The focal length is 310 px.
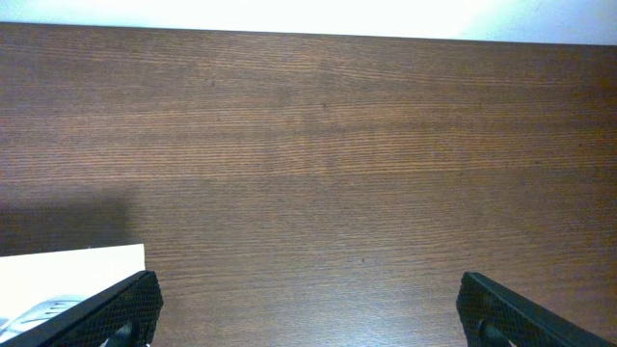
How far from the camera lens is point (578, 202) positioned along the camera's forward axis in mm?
351

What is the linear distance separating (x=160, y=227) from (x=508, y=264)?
352 mm

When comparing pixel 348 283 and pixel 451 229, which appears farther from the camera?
pixel 451 229

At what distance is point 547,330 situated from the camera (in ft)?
0.200

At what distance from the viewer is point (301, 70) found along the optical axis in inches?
12.74

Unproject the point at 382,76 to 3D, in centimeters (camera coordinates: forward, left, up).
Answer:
(33.6, -8.2, 10.3)

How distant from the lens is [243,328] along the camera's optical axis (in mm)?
280

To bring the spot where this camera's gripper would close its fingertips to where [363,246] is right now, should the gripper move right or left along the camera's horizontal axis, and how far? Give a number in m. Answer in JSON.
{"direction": "right", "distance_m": 0.057}

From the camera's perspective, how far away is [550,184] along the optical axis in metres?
0.349

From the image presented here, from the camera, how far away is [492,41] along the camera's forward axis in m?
0.364

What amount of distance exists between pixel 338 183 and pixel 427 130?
0.378 ft

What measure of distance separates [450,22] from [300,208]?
246mm

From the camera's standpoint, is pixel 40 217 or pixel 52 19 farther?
pixel 52 19

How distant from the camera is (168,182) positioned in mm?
289

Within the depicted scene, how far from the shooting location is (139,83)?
29.8cm

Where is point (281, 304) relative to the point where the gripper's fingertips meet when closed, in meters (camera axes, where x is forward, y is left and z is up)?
(0.193, 0.023, -0.087)

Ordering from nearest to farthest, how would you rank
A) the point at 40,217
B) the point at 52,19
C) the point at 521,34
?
the point at 40,217 < the point at 52,19 < the point at 521,34

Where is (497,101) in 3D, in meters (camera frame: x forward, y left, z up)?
(0.354, -0.219, 0.081)

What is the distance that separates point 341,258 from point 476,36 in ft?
0.954

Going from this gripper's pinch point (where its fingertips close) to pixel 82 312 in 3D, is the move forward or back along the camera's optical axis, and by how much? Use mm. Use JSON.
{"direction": "back", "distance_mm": 28}

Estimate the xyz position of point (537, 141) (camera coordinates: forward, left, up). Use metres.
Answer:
(0.355, -0.265, 0.036)

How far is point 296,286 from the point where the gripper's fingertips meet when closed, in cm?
21.0

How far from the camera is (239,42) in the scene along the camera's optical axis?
31.8cm

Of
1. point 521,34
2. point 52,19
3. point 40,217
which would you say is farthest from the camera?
point 521,34

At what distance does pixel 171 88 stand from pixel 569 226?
0.449 metres

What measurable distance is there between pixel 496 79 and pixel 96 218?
0.439 metres

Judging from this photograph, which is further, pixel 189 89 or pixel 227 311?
pixel 189 89
